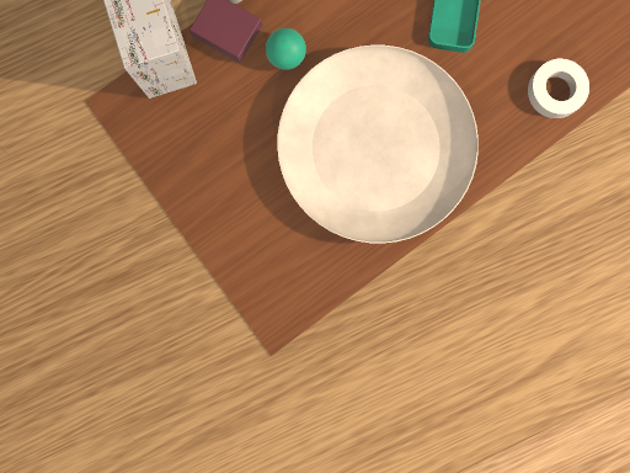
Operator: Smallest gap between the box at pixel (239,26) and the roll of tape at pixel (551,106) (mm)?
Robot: 296 millimetres.
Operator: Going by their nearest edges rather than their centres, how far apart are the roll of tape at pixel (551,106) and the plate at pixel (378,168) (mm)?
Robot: 71 millimetres.
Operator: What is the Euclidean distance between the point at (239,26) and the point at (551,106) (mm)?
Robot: 341 millimetres.
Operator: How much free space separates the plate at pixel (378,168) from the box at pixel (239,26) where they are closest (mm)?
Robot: 70 millimetres.
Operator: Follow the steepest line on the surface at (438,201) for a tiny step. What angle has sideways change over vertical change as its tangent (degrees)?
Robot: 62°.
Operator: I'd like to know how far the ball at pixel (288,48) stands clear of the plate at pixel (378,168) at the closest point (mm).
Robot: 15 millimetres.
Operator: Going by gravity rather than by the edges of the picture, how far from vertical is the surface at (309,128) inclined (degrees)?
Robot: 70°.
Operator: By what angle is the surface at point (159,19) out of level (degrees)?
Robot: 0°.
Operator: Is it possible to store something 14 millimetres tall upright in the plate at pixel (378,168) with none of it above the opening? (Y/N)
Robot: Y.
